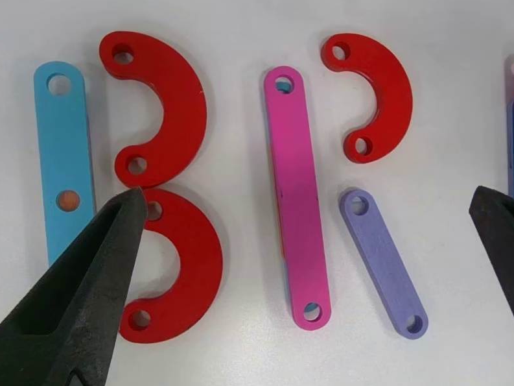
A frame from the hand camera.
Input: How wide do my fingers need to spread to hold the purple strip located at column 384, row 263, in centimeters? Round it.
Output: Approx. 2 cm.
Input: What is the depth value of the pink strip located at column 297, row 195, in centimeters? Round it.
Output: Approx. 21 cm.
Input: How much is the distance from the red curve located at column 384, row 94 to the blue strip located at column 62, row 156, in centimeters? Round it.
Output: Approx. 16 cm.
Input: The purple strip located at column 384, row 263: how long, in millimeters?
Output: Approx. 89 mm.
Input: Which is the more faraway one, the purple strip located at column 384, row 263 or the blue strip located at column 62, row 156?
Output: The purple strip.
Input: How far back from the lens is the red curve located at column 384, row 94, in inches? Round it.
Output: Approx. 9 in.
